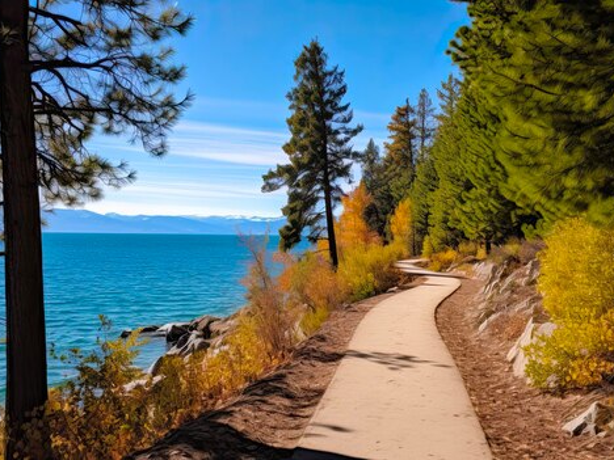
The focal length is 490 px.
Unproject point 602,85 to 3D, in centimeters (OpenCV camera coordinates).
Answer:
(324, -158, 543)

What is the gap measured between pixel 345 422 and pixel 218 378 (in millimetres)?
3589

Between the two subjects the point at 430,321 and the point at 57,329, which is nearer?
the point at 430,321

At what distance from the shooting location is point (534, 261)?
13.6 meters

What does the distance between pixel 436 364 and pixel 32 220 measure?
652cm

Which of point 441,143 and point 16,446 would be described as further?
point 441,143

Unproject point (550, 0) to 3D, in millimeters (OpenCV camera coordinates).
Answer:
(3222, -3039, 6560)

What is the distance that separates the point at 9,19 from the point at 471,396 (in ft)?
25.0

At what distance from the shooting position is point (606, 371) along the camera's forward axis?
5.63 m

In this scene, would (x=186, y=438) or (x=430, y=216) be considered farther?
(x=430, y=216)

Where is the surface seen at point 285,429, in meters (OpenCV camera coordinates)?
(-0.25, 2.31, 5.72)

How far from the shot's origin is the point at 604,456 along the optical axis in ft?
14.4

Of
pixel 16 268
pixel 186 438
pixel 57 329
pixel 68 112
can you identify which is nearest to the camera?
pixel 186 438

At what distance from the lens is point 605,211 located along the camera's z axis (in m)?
6.32

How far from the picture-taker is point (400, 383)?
732 cm

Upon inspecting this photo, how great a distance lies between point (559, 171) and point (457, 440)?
145 inches

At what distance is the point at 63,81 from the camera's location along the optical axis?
6.97 m

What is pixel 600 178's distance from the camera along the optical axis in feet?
20.6

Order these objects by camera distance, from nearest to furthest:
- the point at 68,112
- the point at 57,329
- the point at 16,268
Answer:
1. the point at 16,268
2. the point at 68,112
3. the point at 57,329

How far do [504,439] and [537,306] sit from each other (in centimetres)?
524

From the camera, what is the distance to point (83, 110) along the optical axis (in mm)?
6746

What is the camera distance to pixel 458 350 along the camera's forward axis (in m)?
9.87

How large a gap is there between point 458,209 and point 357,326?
18.1 meters
